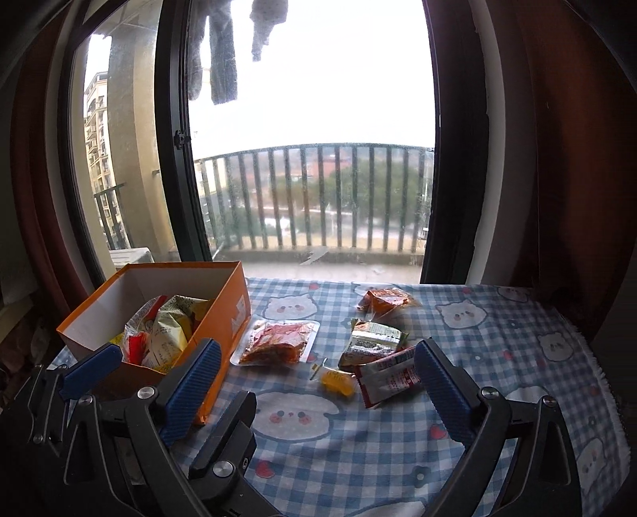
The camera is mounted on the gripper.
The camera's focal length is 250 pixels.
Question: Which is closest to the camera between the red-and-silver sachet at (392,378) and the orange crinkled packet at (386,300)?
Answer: red-and-silver sachet

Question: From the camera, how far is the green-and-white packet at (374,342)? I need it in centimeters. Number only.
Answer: 34.2

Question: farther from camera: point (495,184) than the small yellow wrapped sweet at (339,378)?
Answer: yes

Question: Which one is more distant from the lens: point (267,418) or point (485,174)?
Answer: point (485,174)

